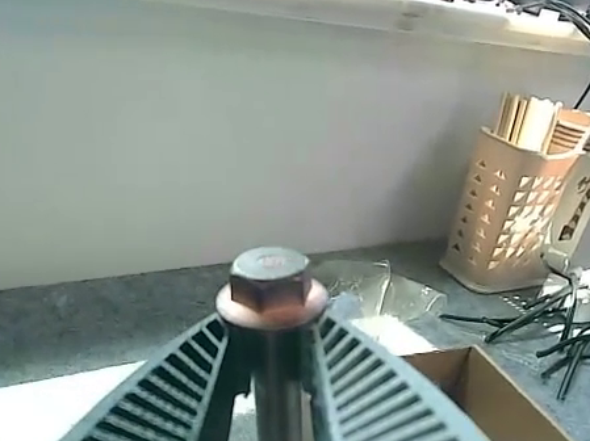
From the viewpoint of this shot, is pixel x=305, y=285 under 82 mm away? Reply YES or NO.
NO
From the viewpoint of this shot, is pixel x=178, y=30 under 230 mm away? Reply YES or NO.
NO
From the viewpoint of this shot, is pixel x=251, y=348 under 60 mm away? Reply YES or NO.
NO
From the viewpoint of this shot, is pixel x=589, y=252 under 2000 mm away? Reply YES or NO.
YES
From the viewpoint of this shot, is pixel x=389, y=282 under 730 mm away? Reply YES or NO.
YES
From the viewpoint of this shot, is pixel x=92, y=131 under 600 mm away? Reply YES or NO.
YES
